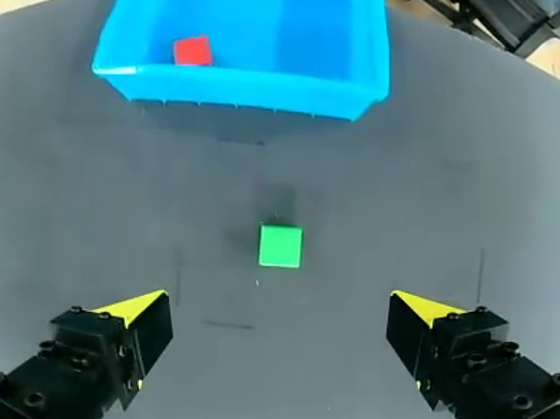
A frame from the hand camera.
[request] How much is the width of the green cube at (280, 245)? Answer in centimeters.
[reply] around 3.2 cm
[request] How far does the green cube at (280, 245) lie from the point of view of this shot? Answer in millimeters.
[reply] around 218 mm
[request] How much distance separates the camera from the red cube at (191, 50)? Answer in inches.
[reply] around 8.9 in
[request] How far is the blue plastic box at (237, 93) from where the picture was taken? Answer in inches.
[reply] around 8.9 in
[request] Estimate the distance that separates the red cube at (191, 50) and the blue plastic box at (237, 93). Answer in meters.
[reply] around 0.059 m
